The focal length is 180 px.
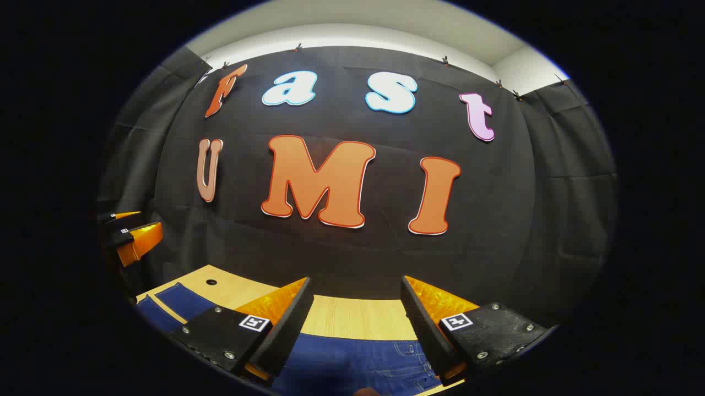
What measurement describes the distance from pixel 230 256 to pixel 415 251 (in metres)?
0.782

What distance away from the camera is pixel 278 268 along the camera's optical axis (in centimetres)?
62.7

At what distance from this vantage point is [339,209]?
1.914 feet

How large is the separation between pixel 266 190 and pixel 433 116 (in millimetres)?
703

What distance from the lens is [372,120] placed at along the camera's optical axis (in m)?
0.560

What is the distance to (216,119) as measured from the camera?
1.704 ft

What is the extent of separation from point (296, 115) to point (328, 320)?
84.8 centimetres

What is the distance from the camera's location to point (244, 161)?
22.17 inches

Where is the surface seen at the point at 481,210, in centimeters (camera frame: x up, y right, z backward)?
(-3.9, 54.2, -60.7)

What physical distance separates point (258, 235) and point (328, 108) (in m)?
0.602

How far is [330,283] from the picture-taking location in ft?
2.136

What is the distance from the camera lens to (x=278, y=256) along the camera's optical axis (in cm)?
61.9

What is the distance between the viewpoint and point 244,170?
567mm

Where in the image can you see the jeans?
(358, 357)

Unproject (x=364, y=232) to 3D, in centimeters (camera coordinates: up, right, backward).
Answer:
(-11.9, 3.8, -60.7)
